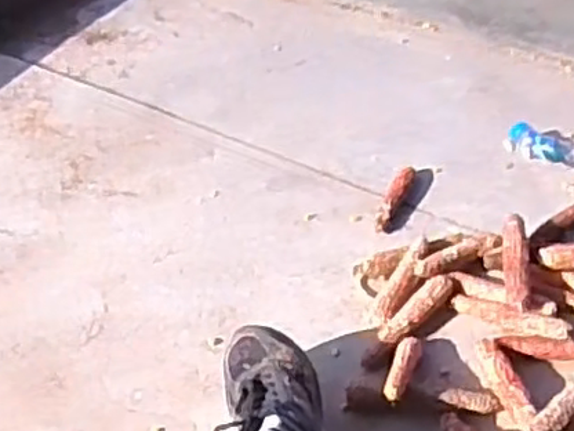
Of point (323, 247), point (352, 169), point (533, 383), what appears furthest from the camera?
point (352, 169)

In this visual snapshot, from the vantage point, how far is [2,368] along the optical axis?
1018 millimetres

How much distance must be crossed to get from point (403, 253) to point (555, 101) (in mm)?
515

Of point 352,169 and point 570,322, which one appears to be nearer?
point 570,322

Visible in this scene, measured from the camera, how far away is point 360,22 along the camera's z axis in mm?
1699

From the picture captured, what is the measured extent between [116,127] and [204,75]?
208 mm

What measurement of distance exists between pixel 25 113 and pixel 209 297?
0.56 metres

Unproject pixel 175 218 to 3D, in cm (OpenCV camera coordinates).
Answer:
(-16.8, 0.5, 124.8)

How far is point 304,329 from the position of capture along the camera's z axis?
3.574 feet

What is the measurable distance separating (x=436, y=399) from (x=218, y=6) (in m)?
1.06

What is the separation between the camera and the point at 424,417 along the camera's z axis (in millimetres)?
959

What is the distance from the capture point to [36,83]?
152.8 centimetres

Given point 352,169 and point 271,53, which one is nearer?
point 352,169

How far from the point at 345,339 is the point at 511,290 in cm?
21.7

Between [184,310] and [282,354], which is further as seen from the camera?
[184,310]

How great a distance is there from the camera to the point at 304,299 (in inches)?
44.21

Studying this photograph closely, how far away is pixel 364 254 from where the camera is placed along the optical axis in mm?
1187

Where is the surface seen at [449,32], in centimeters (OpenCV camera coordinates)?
(30.7, -34.9, 164.4)

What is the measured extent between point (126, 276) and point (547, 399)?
564 millimetres

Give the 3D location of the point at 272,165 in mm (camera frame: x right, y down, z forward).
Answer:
(-25, -81, 1355)

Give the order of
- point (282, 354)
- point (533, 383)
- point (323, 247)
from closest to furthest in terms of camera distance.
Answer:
point (282, 354)
point (533, 383)
point (323, 247)

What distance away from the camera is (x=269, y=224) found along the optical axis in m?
1.24

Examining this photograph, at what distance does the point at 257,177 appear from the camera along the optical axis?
1.33 metres
